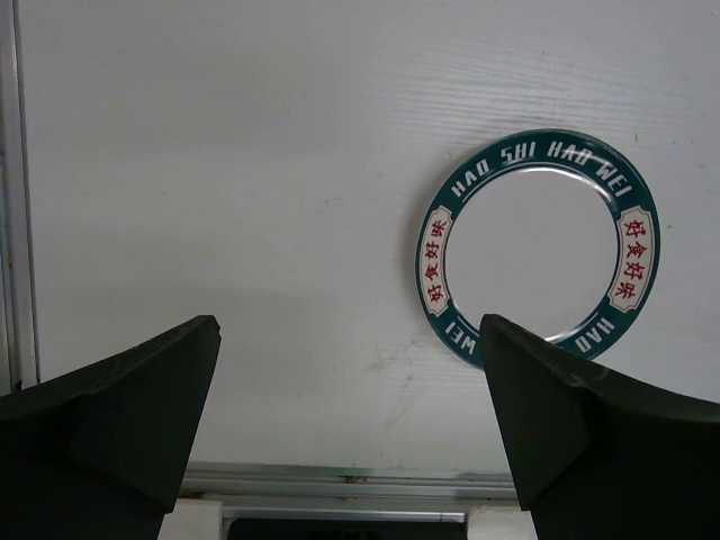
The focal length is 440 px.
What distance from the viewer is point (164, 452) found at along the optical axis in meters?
0.111

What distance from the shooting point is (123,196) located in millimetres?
294

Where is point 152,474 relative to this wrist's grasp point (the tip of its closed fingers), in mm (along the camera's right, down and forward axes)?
(-45, 31, -45)

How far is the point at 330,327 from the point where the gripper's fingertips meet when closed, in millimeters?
178

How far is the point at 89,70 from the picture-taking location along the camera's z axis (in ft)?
0.906

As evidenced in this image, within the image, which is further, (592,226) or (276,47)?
(592,226)

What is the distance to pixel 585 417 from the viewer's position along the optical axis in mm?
80

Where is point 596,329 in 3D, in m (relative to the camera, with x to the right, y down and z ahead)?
(0.176, 0.040, 0.329)

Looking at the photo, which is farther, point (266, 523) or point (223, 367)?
point (266, 523)

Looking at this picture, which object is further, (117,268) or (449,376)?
(449,376)

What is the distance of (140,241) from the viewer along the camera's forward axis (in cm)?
30.1

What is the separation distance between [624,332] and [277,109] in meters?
0.296

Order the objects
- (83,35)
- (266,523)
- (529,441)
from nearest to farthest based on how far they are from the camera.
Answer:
1. (529,441)
2. (83,35)
3. (266,523)

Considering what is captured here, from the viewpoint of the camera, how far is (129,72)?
0.913ft

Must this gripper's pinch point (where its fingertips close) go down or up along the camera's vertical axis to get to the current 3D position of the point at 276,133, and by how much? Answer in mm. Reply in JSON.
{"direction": "up", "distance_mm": 112}

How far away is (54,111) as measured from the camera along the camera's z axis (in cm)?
28.0

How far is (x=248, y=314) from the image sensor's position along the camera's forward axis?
318mm

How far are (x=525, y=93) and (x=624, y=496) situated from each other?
29.0 cm

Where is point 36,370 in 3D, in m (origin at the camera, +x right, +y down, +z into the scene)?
(-0.236, 0.068, 0.315)

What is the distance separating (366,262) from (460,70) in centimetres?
14.5

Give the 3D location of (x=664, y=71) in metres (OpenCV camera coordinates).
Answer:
(0.211, -0.143, 0.305)

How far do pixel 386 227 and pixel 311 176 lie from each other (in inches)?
2.49

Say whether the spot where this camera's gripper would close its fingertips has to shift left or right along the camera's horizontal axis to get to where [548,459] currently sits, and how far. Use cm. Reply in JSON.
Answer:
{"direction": "right", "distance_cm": 4.7}

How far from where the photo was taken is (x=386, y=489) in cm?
35.9

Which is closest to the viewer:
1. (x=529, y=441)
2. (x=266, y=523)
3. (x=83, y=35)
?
(x=529, y=441)

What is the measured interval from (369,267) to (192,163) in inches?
5.48

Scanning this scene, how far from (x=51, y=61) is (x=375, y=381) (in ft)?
0.999
